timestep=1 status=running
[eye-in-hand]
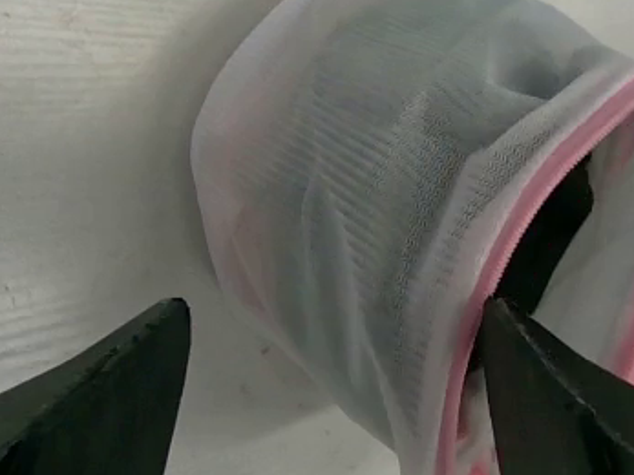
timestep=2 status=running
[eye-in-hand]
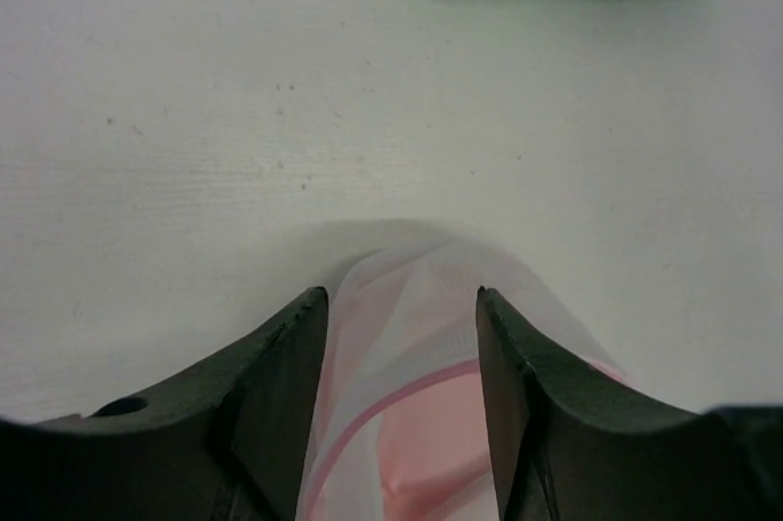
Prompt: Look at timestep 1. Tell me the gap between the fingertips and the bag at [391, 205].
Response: 28 mm

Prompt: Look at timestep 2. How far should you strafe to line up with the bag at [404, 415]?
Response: 11 mm left

